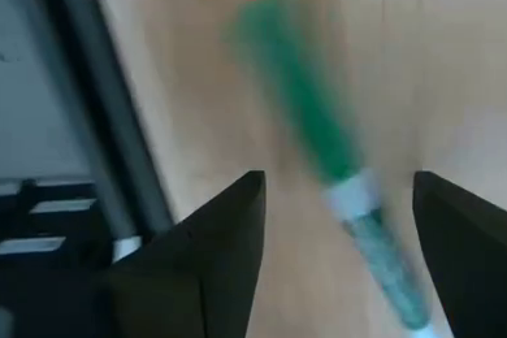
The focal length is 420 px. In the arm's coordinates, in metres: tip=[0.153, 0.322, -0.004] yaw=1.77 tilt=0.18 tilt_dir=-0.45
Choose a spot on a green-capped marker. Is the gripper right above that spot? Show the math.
Green-capped marker: at (330, 163)
Spot straight below the gripper: (339, 183)
Offset right in the image ≈ -0.003 m
Offset up in the image ≈ 0.006 m
Image right, in the arm's axes = (cos(yaw), sin(yaw)) = (cos(1.77), sin(1.77)) = (-0.198, 0.980)
Image up, in the arm's axes = (-sin(yaw), cos(yaw)) = (-0.980, -0.198)
Move = offset right × image right + offset up × image up = -0.003 × (-0.198, 0.980) + 0.006 × (-0.980, -0.198) = (-0.005, -0.004) m
New position = tip + move = (0.153, 0.322) + (-0.005, -0.004) = (0.148, 0.318) m
Distance to move = √((-0.005)² + (-0.004)²) = 0.006 m
Lined up (within 0.02 m)? 0.006 < 0.02, so yes
